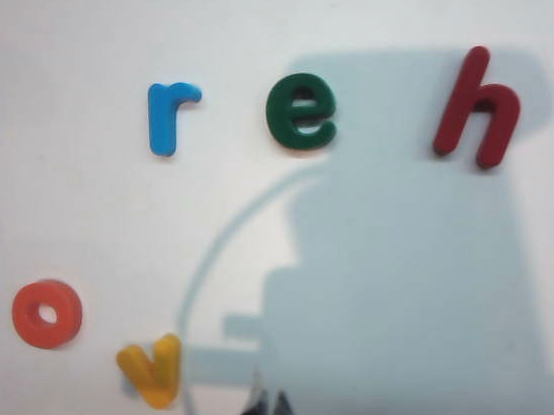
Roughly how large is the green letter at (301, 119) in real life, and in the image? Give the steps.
True span ~ 2.3 cm
Edges: (301, 73), (301, 149)
Span in pixels = 149 - 73 = 76 px
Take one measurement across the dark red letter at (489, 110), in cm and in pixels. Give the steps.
True span ~ 2.0 cm
Edges: (451, 96), (515, 120)
Span in pixels = sqrt((515 - 451)**2 + (120 - 96)**2) = 68 px
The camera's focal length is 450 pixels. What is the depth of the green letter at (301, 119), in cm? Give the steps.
Depth = focal length * true span / span in pixels = 450 * 2.3 / 76 = 13.6 cm
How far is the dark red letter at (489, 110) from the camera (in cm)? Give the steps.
Depth = focal length * true span / span in pixels = 450 * 2.0 / 68 = 13.2 cm
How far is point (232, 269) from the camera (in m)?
0.157
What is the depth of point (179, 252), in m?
0.159
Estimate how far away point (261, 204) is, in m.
0.153
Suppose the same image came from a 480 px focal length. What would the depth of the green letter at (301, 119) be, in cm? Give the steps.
Depth = focal length * true span / span in pixels = 480 * 2.3 / 76 = 14.5 cm
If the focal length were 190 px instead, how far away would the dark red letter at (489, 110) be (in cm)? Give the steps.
Depth = focal length * true span / span in pixels = 190 * 2.0 / 68 = 5.6 cm
